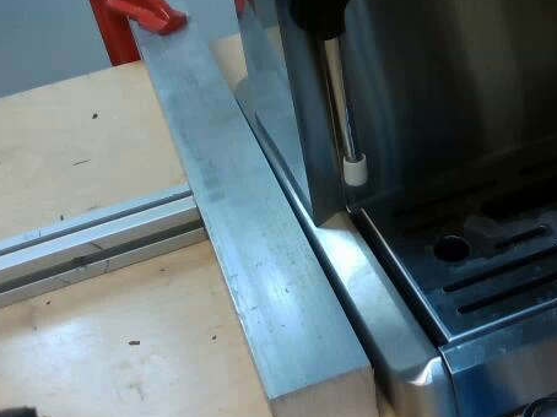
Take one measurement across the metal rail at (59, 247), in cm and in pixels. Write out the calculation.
Actual span ≈ 3.9 cm
Edge pixels: (52, 226), (71, 283)
Apparent span = √((71 − 52)² + (283 − 226)²) = 60 px
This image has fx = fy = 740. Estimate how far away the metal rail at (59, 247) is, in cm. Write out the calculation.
Distance from the camera = focal length × actual span ÷ apparent span = 740 × 3.9 ÷ 60 = 48.1 cm
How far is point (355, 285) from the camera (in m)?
0.38
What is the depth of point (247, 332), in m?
0.37
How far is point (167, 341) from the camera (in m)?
0.44
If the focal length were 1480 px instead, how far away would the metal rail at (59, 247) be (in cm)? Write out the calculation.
Distance from the camera = focal length × actual span ÷ apparent span = 1480 × 3.9 ÷ 60 = 96.2 cm
